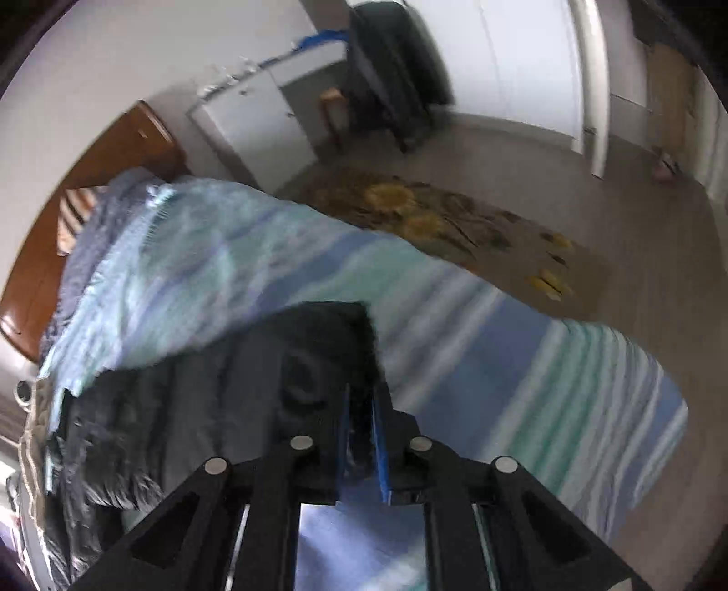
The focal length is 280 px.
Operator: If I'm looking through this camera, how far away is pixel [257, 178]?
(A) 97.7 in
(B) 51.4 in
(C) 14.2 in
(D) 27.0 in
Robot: (B)
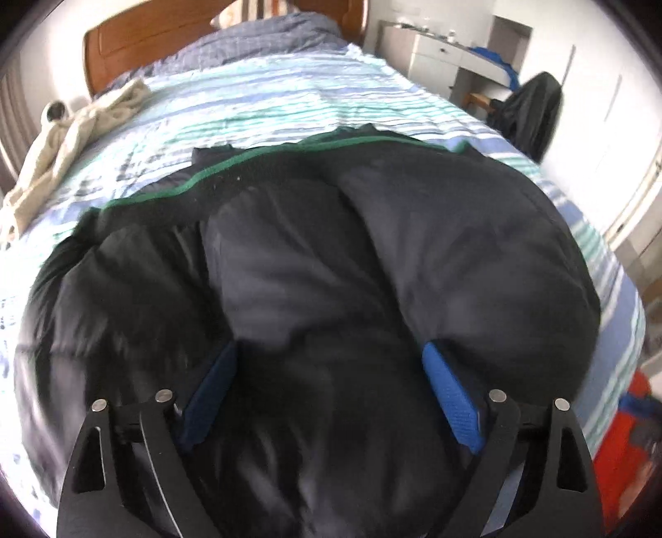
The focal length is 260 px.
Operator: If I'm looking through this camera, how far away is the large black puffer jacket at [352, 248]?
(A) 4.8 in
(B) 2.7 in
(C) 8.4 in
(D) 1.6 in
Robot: (A)
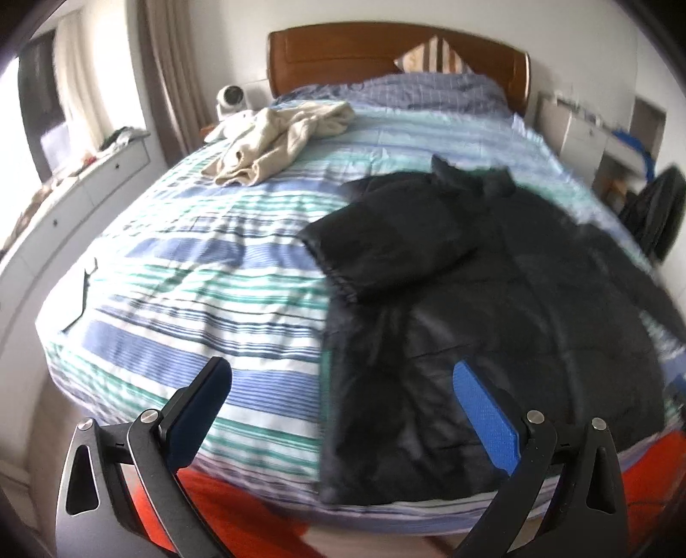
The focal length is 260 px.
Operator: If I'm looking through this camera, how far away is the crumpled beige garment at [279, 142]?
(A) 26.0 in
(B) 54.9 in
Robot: (A)
